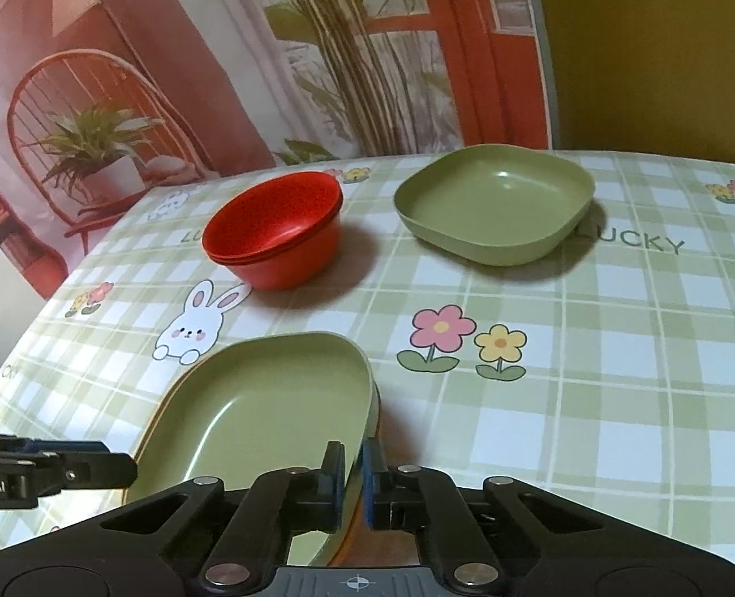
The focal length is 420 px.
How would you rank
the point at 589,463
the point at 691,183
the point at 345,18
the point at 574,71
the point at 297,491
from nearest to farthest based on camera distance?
1. the point at 297,491
2. the point at 589,463
3. the point at 691,183
4. the point at 574,71
5. the point at 345,18

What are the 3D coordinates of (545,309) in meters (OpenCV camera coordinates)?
(0.114, 0.004, 0.257)

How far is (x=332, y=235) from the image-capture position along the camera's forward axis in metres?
0.32

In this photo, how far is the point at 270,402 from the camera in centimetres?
21.7

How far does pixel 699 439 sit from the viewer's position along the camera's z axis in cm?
16.4

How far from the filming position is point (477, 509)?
0.261ft

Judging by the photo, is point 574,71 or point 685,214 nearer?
point 685,214

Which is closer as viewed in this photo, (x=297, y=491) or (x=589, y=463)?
(x=297, y=491)

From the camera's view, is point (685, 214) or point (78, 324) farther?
point (78, 324)

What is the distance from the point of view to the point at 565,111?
41.0 centimetres

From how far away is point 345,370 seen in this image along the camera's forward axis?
0.20 metres

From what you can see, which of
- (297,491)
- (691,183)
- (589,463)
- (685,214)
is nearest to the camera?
(297,491)

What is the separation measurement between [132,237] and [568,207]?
21.12 inches

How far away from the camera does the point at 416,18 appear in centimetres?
38.7

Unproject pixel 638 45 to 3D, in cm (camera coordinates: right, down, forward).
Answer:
(28.5, -28.0, 32.3)

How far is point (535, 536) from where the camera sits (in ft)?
0.20

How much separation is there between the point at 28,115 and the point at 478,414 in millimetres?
846

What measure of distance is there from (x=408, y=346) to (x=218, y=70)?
46.5 centimetres

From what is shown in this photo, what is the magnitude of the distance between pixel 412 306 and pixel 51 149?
0.76 metres

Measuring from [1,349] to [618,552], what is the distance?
1469 mm

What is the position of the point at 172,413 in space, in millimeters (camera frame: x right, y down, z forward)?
(-106, 60, 208)

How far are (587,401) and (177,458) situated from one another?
0.736 feet

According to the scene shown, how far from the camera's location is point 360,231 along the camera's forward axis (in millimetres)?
372
